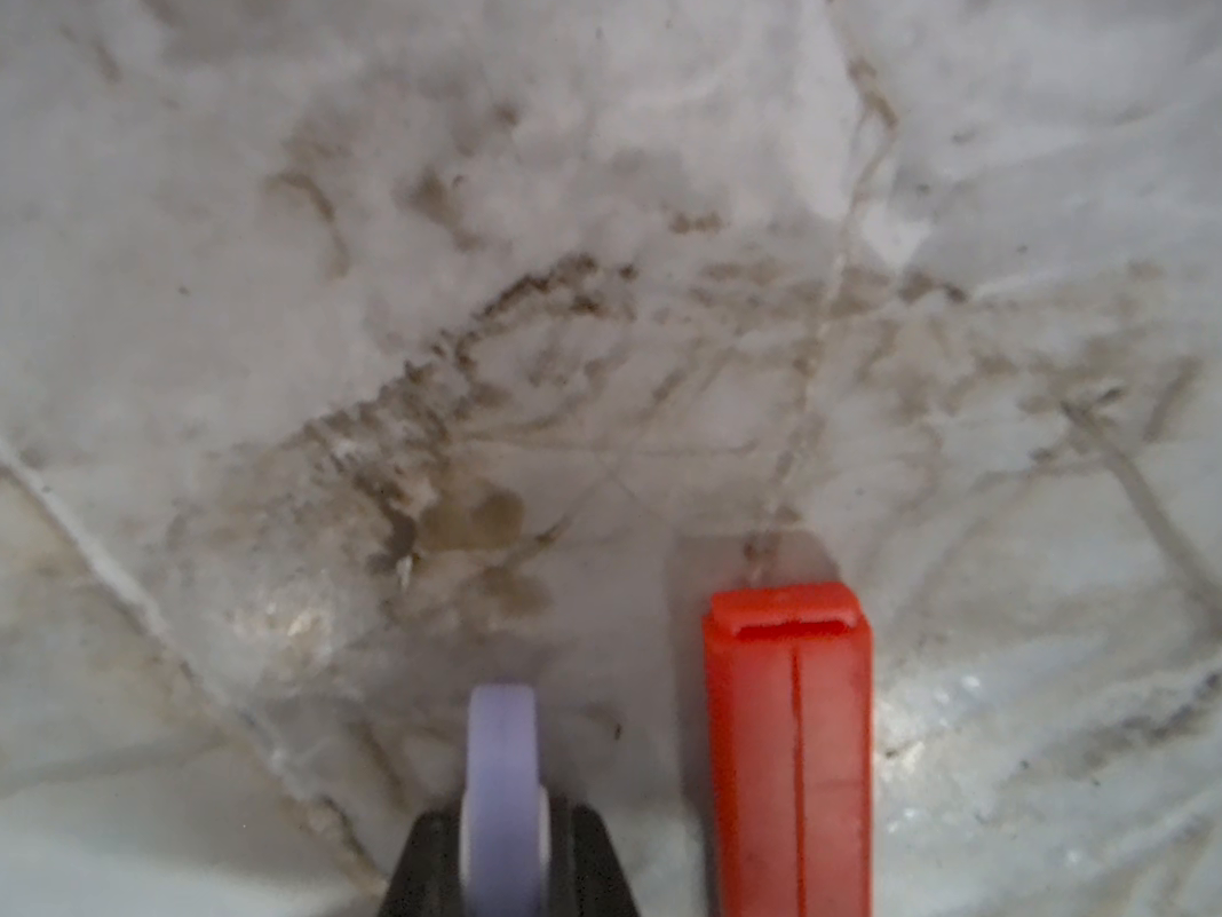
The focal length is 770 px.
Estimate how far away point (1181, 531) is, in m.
0.083
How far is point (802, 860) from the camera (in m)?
0.086
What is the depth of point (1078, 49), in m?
0.073
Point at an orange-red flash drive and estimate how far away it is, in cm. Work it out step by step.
Pixel: (792, 635)
Endpoints: (717, 826), (871, 820)
Span in the image = sqrt((871 - 717)^2 + (826 - 820)^2) = 154 px
True span ≈ 1.7 cm
Distance = focal length * true span / span in the image = 770 * 1.7 / 154 = 8.5 cm
